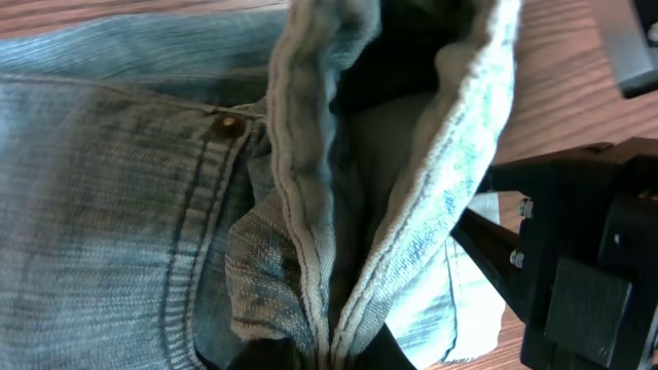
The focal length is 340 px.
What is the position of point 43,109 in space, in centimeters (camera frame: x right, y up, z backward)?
(-11.8, 3.2, -13.6)

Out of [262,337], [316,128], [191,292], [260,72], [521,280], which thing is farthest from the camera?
[191,292]

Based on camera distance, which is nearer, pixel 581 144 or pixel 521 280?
pixel 521 280

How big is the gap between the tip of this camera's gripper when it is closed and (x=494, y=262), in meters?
0.080

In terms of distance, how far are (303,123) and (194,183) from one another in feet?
0.302

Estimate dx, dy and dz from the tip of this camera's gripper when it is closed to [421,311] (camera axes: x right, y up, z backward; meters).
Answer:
(0.054, -0.040, -0.098)

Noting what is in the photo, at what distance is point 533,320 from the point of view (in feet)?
0.376

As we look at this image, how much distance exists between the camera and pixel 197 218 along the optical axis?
6.40 inches

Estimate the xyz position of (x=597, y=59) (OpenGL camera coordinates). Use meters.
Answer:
(0.154, 0.073, -0.190)

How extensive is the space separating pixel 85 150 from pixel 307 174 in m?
0.117

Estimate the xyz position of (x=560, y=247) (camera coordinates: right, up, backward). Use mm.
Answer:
(77, -20, -110)

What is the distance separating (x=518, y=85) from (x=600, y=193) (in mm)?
101

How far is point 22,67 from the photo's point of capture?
0.131 m

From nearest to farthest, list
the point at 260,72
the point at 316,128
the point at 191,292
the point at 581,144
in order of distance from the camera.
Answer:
1. the point at 316,128
2. the point at 260,72
3. the point at 191,292
4. the point at 581,144

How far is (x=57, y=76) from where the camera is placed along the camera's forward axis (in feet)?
0.440

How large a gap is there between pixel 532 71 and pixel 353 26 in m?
0.140

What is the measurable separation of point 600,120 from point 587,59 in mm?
41

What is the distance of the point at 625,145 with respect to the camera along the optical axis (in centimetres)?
12.1

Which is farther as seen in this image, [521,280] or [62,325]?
[62,325]

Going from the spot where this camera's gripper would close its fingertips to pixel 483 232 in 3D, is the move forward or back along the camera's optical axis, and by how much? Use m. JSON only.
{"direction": "forward", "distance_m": 0.057}

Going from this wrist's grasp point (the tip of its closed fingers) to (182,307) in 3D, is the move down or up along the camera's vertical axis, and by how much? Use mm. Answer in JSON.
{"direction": "down", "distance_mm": 29}

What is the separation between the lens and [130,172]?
149 millimetres

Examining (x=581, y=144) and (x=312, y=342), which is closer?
(x=312, y=342)

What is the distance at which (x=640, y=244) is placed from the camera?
0.094 metres

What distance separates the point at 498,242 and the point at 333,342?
4.11 inches

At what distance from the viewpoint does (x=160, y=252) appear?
163 mm

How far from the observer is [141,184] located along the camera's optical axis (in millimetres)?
151
